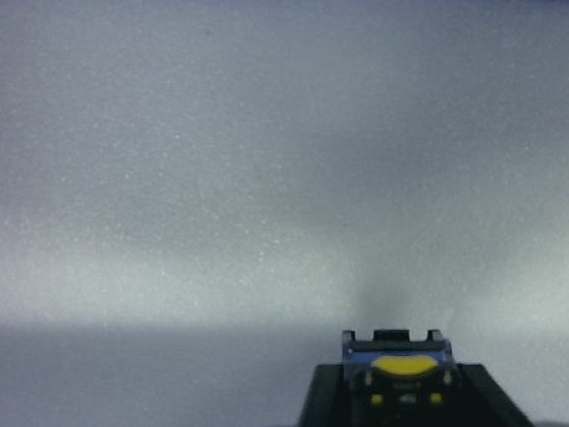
### Tell me the end-effector-frame translation to the white foam. In inches, please. Just the number. Count right and down and forward as positive.
[-2.3, -2.3, 1.1]

### In this image, how far are the gripper's fingertips from the yellow button at pixel (392, 364) (inches)? Just the number.
0.9

